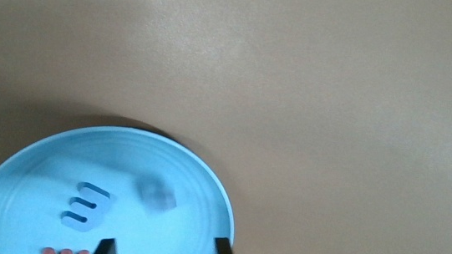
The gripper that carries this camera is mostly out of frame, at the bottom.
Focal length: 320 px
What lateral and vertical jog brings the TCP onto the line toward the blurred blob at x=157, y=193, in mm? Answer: left by 11, up by 3
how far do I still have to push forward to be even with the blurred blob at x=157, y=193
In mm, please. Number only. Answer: 92
